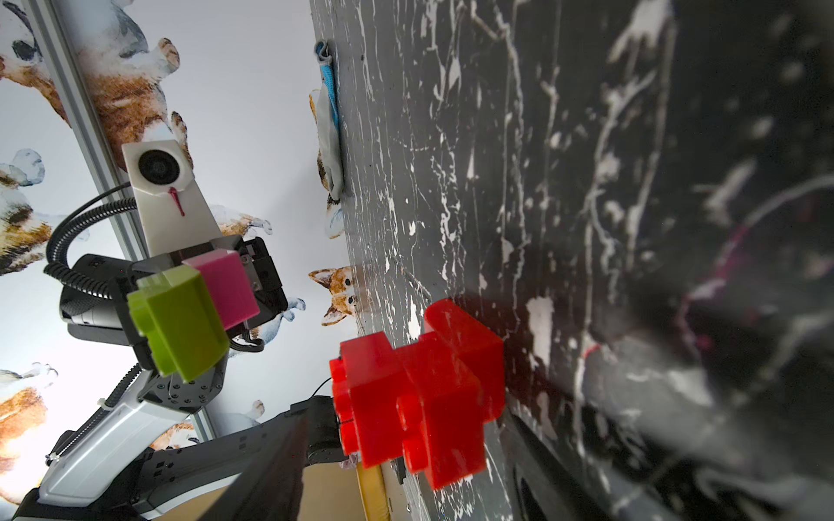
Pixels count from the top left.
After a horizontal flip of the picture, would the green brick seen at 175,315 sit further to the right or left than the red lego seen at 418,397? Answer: right
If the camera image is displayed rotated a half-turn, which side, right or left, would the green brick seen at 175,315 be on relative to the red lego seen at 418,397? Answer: right
